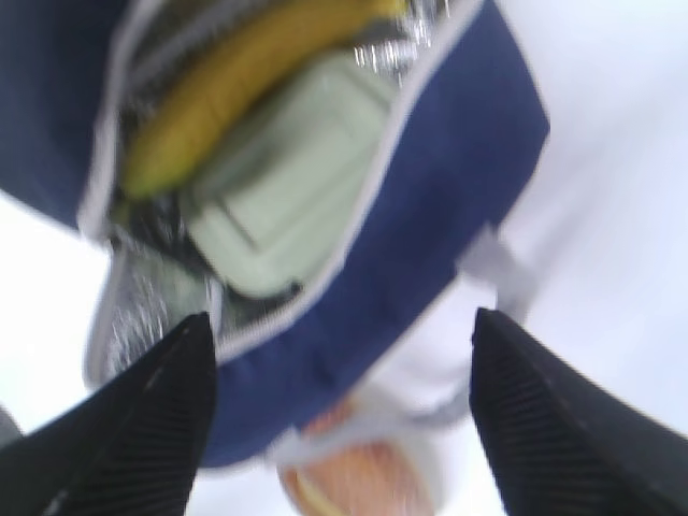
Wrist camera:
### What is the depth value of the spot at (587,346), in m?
0.330 meters.

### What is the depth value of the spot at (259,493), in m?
0.352 meters.

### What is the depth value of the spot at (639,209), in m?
0.334 meters.

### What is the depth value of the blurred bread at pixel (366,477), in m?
0.284 meters.

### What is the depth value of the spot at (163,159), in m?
0.297 meters.

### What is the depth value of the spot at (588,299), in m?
0.333 meters.

